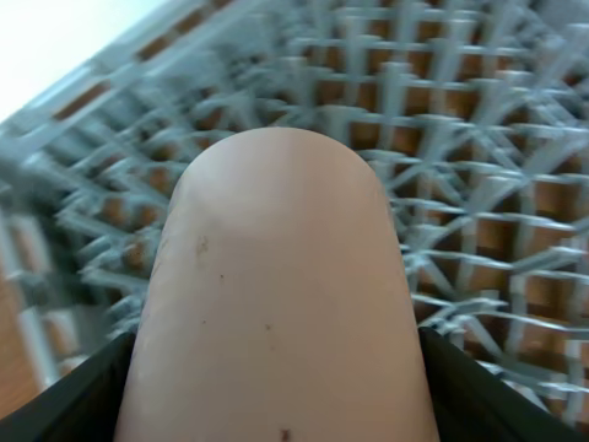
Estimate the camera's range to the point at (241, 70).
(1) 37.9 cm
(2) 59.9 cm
1
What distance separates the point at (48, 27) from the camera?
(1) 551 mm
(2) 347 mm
2
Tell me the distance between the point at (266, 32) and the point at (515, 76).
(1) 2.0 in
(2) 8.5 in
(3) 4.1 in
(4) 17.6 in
2
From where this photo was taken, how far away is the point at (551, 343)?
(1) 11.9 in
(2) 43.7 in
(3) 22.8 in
1
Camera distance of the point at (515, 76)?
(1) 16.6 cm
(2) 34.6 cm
2
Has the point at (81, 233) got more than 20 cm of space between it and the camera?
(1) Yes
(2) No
1
